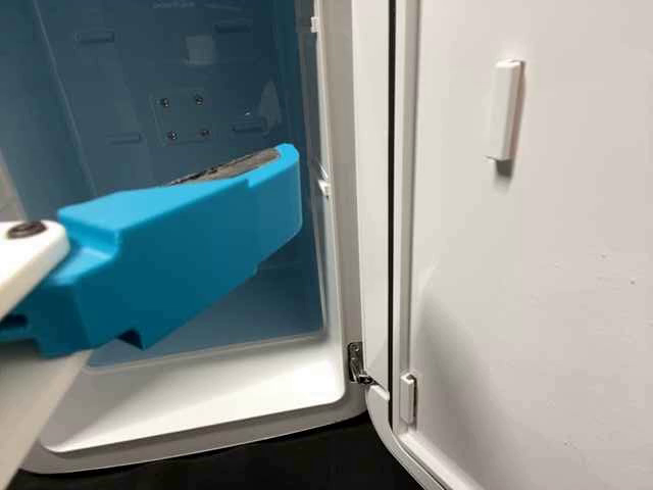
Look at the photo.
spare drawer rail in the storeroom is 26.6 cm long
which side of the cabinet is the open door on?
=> The open door is to the right of the cabinet.
Which is closer: the door at <520, 265>, pixel <319, 389>?
=> the door at <520, 265>
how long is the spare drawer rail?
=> The spare drawer rail is 26.6 cm long.
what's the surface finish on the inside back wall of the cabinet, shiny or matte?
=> shiny, with faint reflections
Which sits closer to the camera, pixel <249, 349> or pixel <520, 399>, in this frame?
=> pixel <520, 399>
Length of the straight line joining the door at <520, 265> and pixel <424, 233>? A rough figure will do.
=> 53 millimetres
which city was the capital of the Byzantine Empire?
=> Constantinople
If I'm looking through this camera, how far away is pixel <582, 198>? A rough figure will do.
=> 154 millimetres
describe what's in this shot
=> A blue and white gripper is in front of an open white cabinet with a blue interior, with its door swung open to the right.
